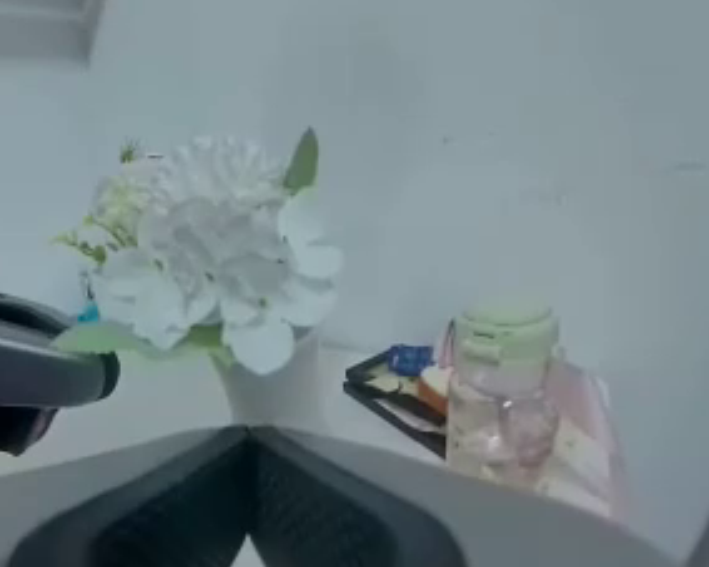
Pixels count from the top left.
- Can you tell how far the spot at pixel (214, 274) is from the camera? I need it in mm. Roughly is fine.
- About 117 mm
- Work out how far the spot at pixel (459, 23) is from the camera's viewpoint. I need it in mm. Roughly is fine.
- About 435 mm
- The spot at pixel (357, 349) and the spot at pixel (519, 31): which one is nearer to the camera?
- The spot at pixel (519, 31)
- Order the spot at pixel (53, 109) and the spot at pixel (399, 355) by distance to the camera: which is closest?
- The spot at pixel (399, 355)
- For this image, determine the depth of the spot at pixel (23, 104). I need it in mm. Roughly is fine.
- About 718 mm
